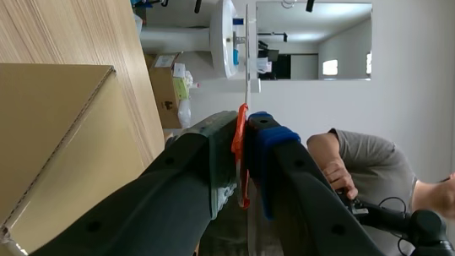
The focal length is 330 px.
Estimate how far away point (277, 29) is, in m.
2.589
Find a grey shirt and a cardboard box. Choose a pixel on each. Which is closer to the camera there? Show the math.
Grey shirt: at (381, 173), depth ≈ 99.9 cm
Cardboard box: at (170, 89), depth ≈ 207.1 cm
Compare the depths: 99.9 < 207.1
Closer to the camera: grey shirt
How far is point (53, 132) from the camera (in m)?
0.132
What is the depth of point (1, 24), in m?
0.241
